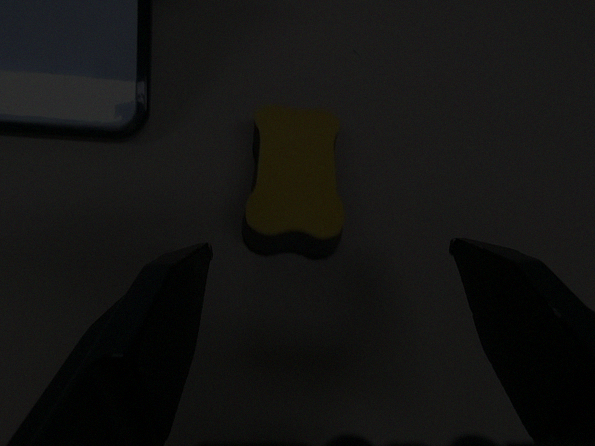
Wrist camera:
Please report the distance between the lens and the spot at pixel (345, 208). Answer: about 14.6 centimeters
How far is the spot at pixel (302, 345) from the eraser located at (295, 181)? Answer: about 5.6 centimeters
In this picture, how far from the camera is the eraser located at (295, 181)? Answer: about 12.9 centimeters
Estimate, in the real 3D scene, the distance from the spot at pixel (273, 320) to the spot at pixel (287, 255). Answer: about 2.4 centimeters
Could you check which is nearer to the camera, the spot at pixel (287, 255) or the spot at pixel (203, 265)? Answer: the spot at pixel (203, 265)
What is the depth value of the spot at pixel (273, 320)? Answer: about 12.4 centimeters
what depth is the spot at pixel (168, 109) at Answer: about 14.9 centimeters
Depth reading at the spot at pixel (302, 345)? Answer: about 12.2 centimeters
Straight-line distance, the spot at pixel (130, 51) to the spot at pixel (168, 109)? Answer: about 2.4 centimeters
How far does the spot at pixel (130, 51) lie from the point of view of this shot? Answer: about 13.7 centimeters
